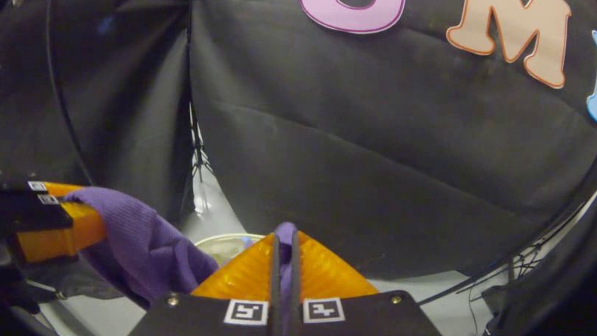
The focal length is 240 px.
In the real scene, point [425, 193] and point [169, 140] are separated by 32.0 inches, point to point.
The distance between the lens and point [393, 280] is 33.7 inches.
The range from the camera to point [177, 296] is 2.7 inches.
The depth of point [237, 21] is 19.1 inches.
The camera is separated from point [136, 148] by 25.1 inches.
